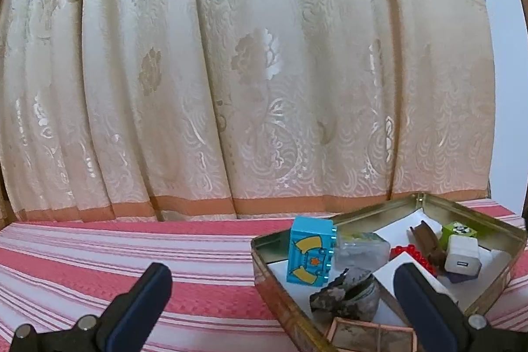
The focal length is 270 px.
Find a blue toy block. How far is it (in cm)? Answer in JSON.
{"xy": [312, 238], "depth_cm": 24.0}
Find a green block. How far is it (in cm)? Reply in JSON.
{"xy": [455, 228], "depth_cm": 28.8}
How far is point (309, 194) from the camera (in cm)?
44.6
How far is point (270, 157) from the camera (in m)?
0.422
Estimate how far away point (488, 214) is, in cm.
39.1
